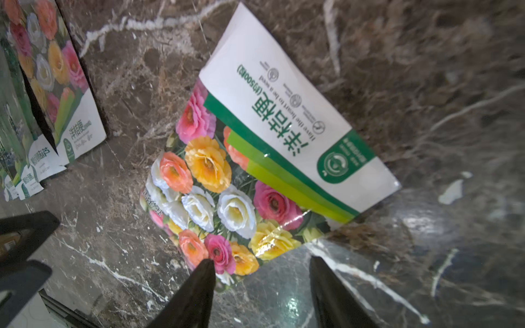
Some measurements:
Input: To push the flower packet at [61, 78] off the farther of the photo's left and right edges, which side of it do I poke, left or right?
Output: left
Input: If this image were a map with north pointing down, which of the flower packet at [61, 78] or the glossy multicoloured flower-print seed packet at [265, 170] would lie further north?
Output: the glossy multicoloured flower-print seed packet
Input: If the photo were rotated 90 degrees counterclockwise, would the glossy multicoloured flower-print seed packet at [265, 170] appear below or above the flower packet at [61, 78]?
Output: above
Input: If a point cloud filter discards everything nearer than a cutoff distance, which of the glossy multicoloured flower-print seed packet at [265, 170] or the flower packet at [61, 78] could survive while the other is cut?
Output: the flower packet
